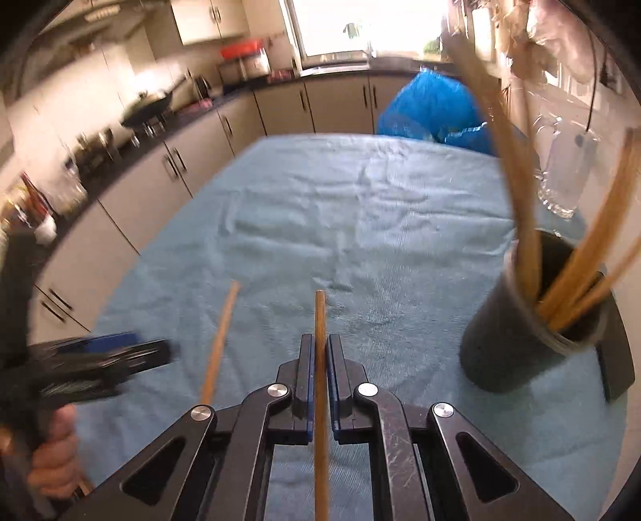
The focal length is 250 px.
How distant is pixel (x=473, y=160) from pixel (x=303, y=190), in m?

0.309

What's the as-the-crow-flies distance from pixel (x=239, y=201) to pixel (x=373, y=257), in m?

0.224

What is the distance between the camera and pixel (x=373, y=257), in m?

0.240

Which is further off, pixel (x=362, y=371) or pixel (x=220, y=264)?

pixel (x=220, y=264)

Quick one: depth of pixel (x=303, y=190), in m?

0.336

